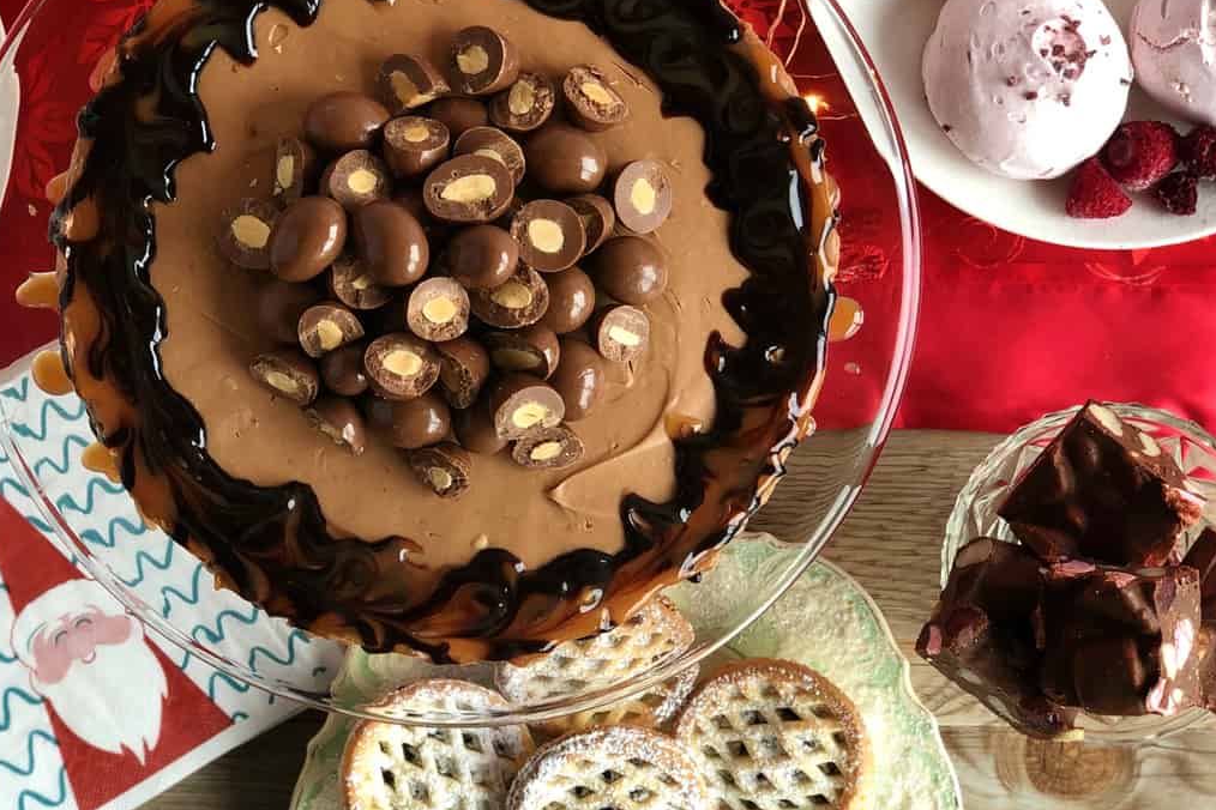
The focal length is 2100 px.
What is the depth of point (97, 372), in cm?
62.4
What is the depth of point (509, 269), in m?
0.587
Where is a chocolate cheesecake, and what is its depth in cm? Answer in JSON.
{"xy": [449, 261], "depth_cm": 59.3}
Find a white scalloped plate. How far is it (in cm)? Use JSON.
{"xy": [782, 628], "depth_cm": 72.7}
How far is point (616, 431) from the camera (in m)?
0.613
